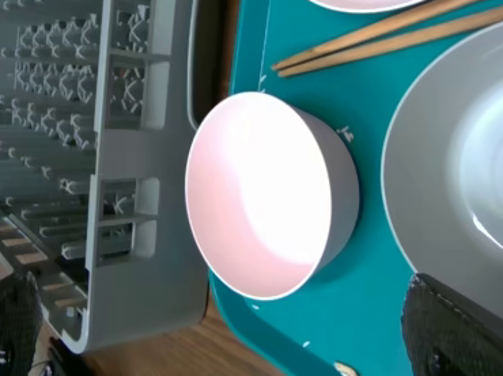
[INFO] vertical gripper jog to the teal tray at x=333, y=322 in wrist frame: Down by 145 mm
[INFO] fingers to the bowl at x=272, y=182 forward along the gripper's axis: 189 mm
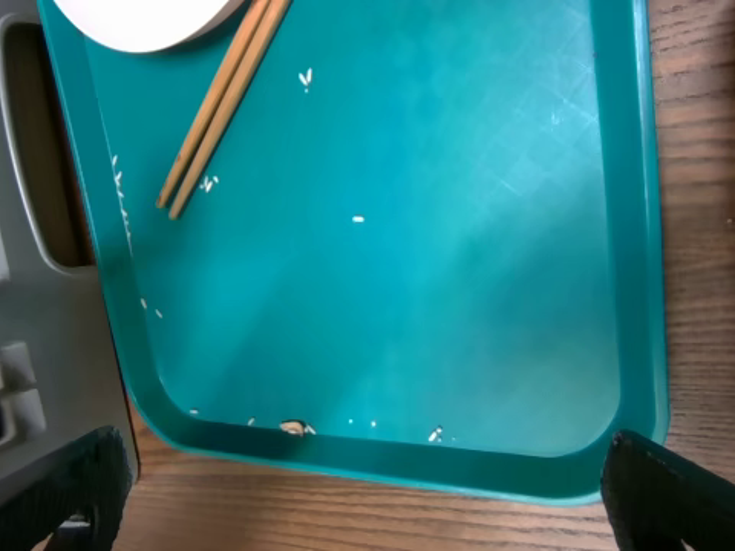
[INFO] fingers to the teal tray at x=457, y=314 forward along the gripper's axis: 123 mm
